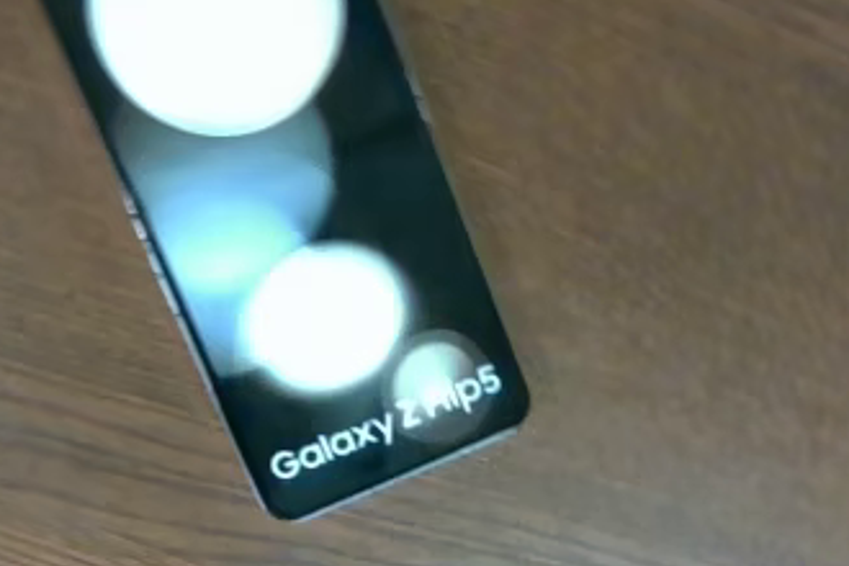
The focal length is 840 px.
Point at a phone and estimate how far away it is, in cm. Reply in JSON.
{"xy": [212, 6], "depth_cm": 18.7}
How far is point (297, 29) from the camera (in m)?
0.189
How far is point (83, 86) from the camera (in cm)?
18.7
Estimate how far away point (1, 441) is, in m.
0.203
